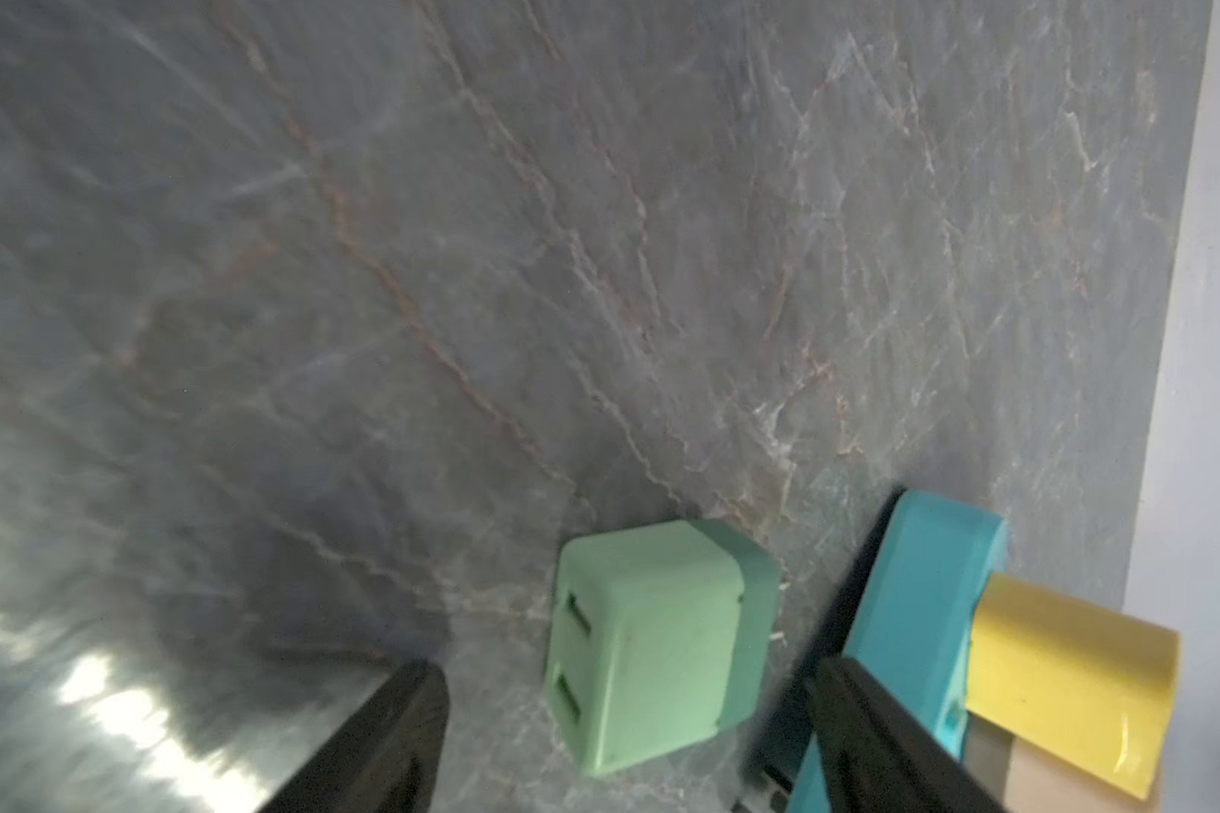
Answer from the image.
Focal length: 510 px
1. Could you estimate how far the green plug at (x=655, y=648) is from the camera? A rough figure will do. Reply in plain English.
The estimated depth of the green plug at (x=655, y=648) from the camera is 0.10 m.
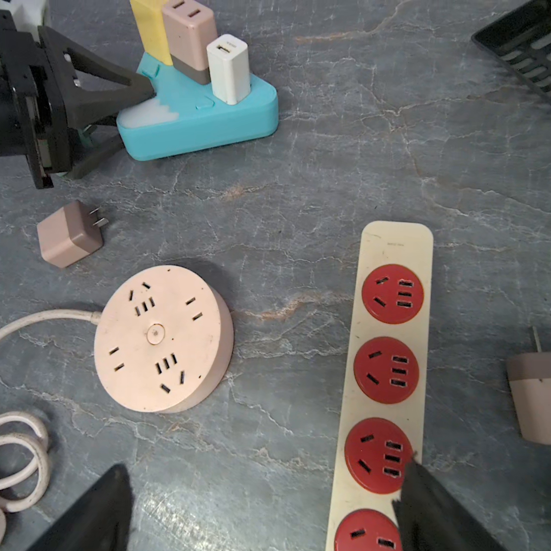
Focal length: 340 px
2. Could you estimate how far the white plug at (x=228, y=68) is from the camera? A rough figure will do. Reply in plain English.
The estimated depth of the white plug at (x=228, y=68) from the camera is 0.25 m.
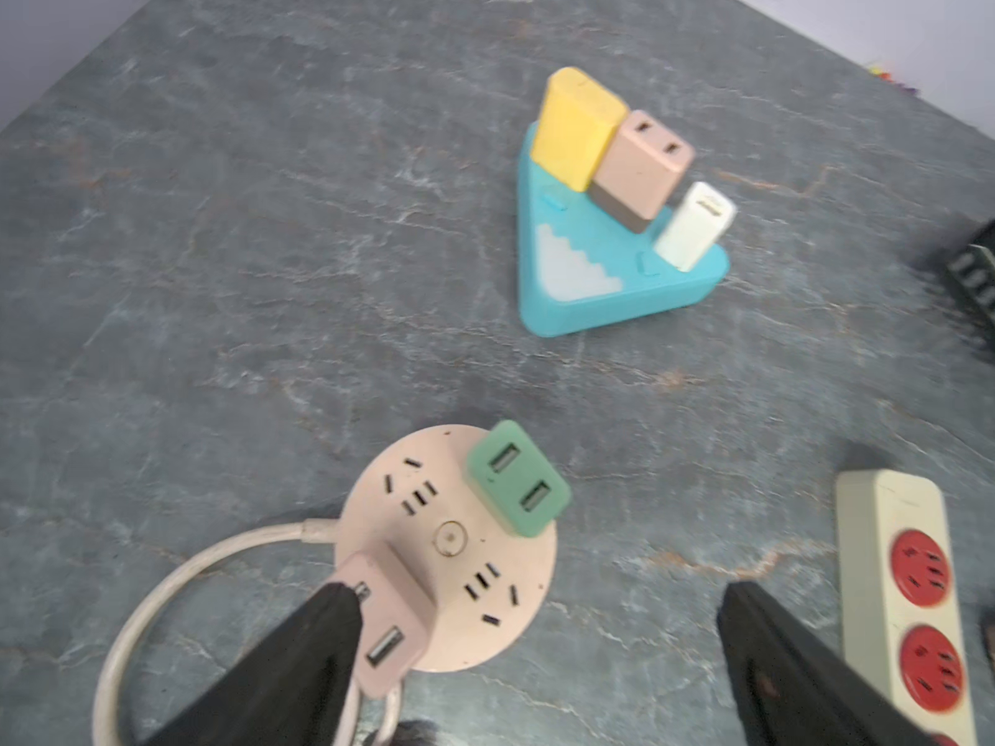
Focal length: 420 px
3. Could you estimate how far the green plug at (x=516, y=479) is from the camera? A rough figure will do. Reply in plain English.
The estimated depth of the green plug at (x=516, y=479) from the camera is 0.16 m.
